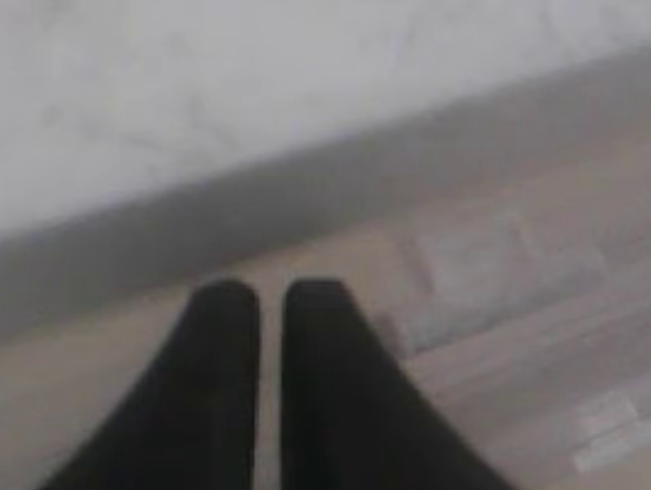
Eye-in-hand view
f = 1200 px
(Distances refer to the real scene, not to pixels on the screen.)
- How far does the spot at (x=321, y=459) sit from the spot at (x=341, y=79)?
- about 2.9 centimetres
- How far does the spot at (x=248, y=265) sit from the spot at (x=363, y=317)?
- about 3.3 centimetres
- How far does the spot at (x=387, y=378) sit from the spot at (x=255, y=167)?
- about 3.5 centimetres
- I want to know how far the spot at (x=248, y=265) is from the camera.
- about 7.8 centimetres
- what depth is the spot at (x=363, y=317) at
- about 10.9 centimetres
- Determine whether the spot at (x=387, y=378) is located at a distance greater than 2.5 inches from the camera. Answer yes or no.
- yes
